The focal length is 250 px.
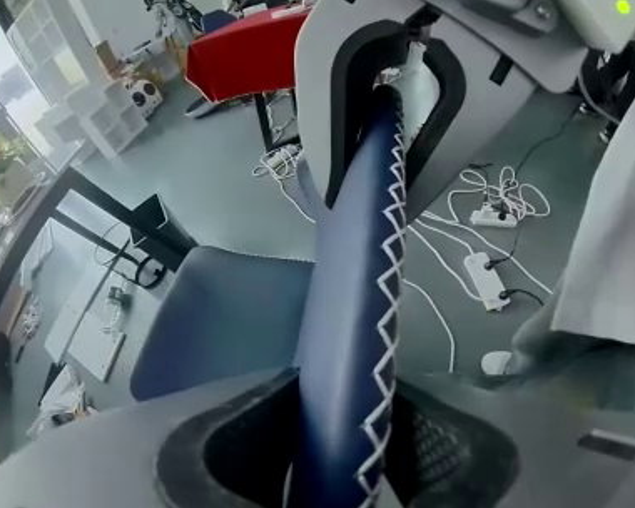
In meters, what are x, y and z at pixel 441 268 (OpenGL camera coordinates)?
(0.501, -0.061, -0.952)

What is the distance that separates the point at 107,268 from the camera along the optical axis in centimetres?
127.9

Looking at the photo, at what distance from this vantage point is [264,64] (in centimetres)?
89.5

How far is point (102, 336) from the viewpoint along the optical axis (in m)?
1.038

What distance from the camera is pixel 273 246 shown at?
116.4 cm

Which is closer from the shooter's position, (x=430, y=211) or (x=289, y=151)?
(x=430, y=211)

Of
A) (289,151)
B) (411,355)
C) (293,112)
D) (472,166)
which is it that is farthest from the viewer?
(293,112)

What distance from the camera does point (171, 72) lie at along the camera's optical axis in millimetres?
3399

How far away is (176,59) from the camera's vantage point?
11.217 feet

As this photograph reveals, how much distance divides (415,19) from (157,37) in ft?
17.338

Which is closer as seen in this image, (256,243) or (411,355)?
(411,355)

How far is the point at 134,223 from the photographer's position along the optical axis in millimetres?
676

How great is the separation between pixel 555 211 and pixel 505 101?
1.396m

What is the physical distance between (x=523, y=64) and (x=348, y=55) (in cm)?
7.2

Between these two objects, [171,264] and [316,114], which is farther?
[171,264]

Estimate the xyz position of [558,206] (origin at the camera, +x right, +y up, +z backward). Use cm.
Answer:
(120.7, 22.7, -94.7)

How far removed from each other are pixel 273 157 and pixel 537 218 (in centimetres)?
145.9

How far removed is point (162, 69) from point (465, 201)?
15.721 ft

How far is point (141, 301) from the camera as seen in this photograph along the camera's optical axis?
3.735ft

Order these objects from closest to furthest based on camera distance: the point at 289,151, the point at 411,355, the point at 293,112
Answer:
the point at 411,355 < the point at 289,151 < the point at 293,112

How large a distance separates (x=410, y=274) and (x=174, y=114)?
114.75 inches

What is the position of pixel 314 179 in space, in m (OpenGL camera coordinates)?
(-0.001, 0.038, -0.125)

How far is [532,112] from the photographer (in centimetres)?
132.5
